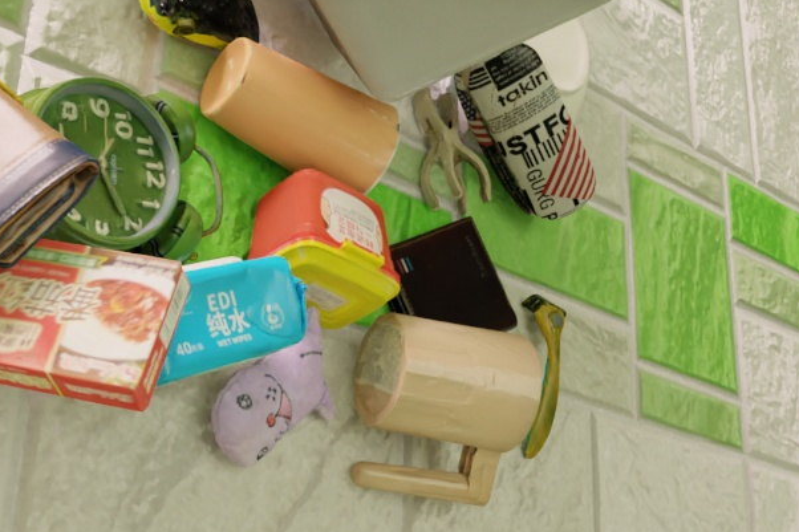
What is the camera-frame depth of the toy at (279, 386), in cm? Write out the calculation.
Opposite edges: (213, 440), (322, 344)
True size across the view ≈ 9.2 cm
Size in the image = √((322 - 213)² + (440 - 344)²) = 145 px
Focal length ≈ 1220 px
Distance from the camera = focal length × true size / size in the image = 1220 × 9.2 / 145 = 77.4 cm
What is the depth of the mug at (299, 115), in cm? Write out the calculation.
Opposite edges: (206, 75), (390, 162)
True size across the view ≈ 13.9 cm
Size in the image = √((390 - 206)² + (162 - 75)²) = 204 px
Distance from the camera = focal length × true size / size in the image = 1220 × 13.9 / 204 = 83.1 cm
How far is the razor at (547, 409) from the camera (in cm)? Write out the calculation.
Opposite edges: (536, 293), (536, 456)
True size across the view ≈ 12.9 cm
Size in the image = 456 - 293 = 163 px
Distance from the camera = focal length × true size / size in the image = 1220 × 12.9 / 163 = 96.6 cm
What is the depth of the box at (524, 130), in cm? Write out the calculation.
Opposite edges: (489, 59), (566, 216)
True size across the view ≈ 14.2 cm
Size in the image = √((566 - 489)² + (216 - 59)²) = 175 px
Distance from the camera = focal length × true size / size in the image = 1220 × 14.2 / 175 = 99.0 cm
